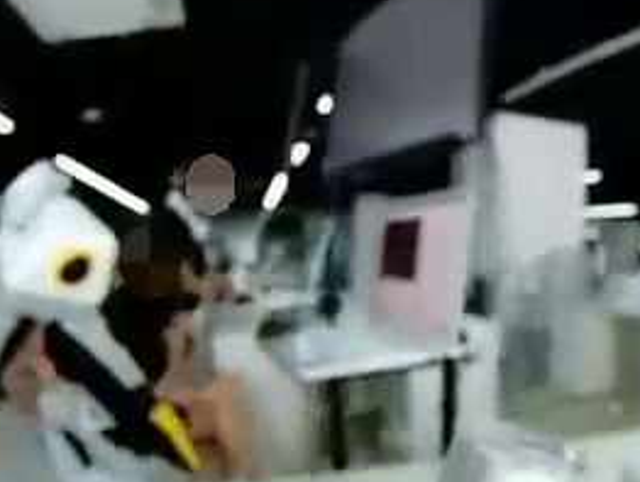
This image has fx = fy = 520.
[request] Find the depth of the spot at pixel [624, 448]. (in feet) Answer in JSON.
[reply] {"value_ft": 2.0}
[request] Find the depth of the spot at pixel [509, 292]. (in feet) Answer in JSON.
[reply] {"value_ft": 13.7}
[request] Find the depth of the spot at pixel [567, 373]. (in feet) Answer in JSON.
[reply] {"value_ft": 11.3}
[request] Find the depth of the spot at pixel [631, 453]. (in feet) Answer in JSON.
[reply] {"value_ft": 2.0}
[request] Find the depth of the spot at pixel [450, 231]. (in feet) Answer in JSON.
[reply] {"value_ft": 2.6}
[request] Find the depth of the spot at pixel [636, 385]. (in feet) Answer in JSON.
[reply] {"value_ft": 9.7}
